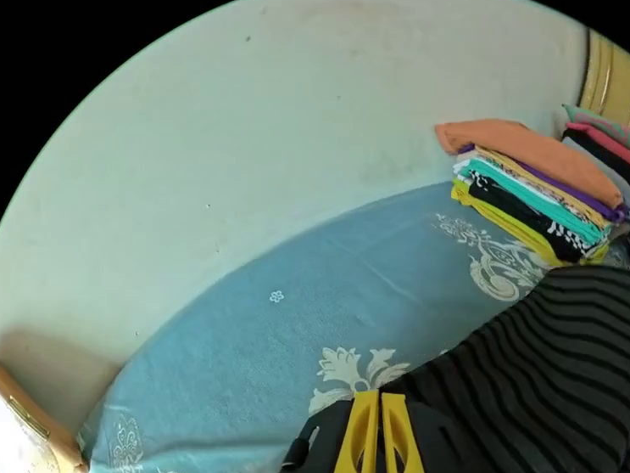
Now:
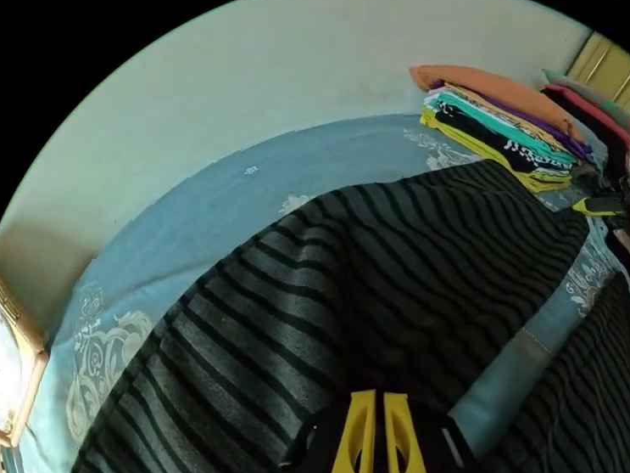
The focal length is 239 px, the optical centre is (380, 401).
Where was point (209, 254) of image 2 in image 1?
[249, 428]
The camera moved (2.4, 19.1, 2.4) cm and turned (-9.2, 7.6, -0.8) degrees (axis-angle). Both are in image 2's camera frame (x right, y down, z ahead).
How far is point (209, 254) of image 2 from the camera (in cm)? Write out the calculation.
In image 1: (249, 428)
Lens distortion: too large to triangulate
Depth by eye ≈ 23.9 cm
